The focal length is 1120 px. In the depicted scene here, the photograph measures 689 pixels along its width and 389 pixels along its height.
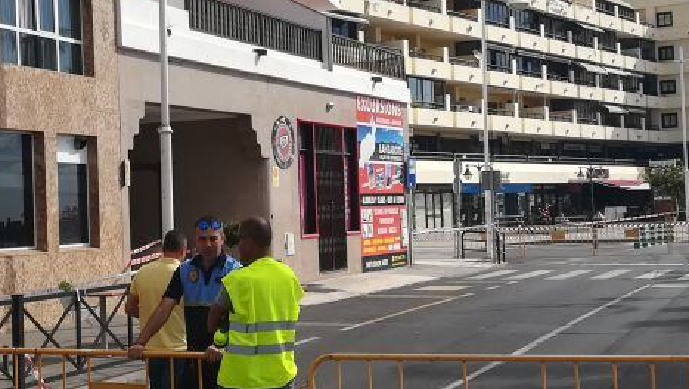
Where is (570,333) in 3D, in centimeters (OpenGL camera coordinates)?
(322, -200, -1676)

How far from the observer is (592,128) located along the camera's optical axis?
82.2 meters

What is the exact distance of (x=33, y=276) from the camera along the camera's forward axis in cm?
1801

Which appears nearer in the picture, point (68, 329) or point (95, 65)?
point (68, 329)

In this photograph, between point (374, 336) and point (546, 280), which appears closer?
point (374, 336)

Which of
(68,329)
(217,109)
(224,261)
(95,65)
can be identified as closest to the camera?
(224,261)

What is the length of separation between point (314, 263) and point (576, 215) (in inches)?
2034

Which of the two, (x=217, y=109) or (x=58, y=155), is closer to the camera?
(x=58, y=155)

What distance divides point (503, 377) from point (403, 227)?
76.6 ft

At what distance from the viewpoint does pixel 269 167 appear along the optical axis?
2701 cm

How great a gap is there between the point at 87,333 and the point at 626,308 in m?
9.79

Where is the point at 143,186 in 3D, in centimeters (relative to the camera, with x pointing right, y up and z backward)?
(-506, 20, -2802)

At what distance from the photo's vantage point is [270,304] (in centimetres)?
641

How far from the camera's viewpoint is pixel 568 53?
80.9 m

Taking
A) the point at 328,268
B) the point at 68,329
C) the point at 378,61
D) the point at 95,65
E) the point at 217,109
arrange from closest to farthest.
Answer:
the point at 68,329 → the point at 95,65 → the point at 217,109 → the point at 328,268 → the point at 378,61

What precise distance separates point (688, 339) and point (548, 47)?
210ft

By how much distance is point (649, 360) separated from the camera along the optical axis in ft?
23.0

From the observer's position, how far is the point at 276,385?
641 cm

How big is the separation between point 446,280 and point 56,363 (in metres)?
17.4

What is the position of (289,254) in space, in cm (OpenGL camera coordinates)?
(-138, -149, -2825)

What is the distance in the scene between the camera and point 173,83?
22988mm

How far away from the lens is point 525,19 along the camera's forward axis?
3033 inches

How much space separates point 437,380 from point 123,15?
454 inches
